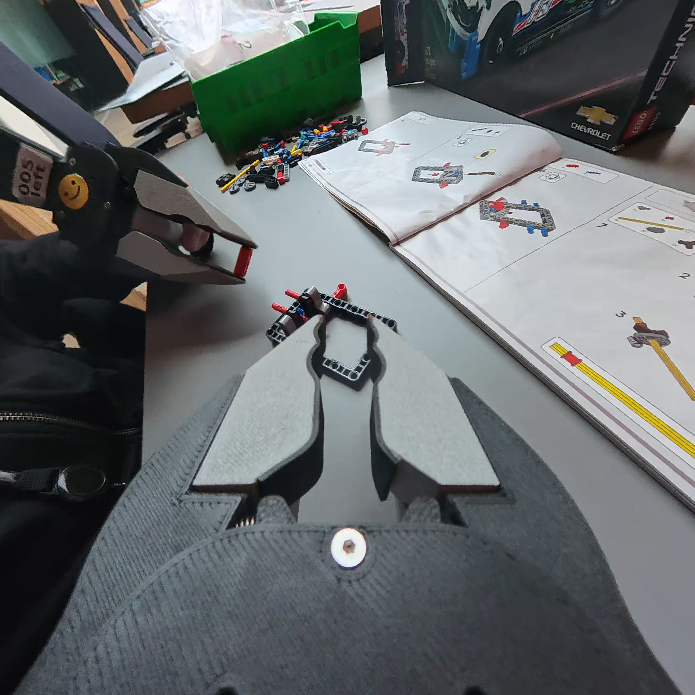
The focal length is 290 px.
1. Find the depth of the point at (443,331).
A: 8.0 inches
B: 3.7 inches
A
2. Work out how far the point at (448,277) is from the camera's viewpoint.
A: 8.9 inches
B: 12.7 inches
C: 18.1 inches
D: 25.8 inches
A
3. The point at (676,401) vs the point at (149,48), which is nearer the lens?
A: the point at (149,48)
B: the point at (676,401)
B
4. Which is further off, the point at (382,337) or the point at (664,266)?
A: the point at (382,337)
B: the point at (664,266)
B
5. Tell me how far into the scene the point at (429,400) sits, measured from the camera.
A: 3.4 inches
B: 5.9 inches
A
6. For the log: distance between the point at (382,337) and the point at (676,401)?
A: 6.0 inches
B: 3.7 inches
A
